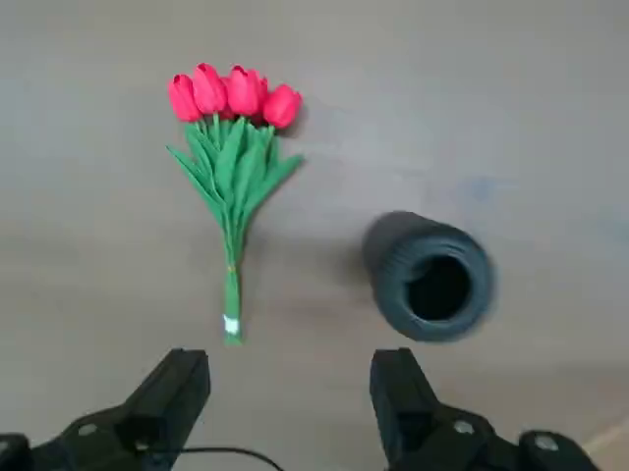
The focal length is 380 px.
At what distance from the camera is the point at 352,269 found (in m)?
0.488

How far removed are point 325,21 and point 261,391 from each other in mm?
482

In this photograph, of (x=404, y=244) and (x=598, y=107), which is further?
(x=598, y=107)

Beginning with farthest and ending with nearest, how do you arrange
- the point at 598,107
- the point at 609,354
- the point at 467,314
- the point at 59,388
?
1. the point at 59,388
2. the point at 609,354
3. the point at 598,107
4. the point at 467,314

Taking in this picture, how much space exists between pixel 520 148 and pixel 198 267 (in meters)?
0.431

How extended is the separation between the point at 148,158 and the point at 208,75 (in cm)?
17.5

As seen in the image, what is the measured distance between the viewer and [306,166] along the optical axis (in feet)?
1.560

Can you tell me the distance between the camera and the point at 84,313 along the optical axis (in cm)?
52.2

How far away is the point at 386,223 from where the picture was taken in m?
0.414

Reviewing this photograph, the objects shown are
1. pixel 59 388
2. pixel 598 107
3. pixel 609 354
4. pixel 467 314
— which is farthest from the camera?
pixel 59 388

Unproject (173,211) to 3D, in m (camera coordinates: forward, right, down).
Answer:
(0.495, -0.188, -0.037)

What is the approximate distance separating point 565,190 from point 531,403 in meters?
0.279

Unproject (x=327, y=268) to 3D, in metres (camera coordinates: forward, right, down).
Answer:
(0.490, 0.013, 0.037)

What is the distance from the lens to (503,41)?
0.441 m

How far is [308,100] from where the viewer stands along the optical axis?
0.465 meters

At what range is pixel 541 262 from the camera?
0.471m

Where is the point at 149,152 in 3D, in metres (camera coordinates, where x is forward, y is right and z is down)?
(0.487, -0.216, -0.112)

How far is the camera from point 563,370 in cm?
48.7

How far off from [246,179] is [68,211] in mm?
275

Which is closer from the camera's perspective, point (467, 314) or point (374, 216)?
point (467, 314)

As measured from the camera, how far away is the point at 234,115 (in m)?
0.406

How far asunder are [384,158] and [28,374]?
1.914 ft

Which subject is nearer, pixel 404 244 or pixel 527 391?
pixel 404 244
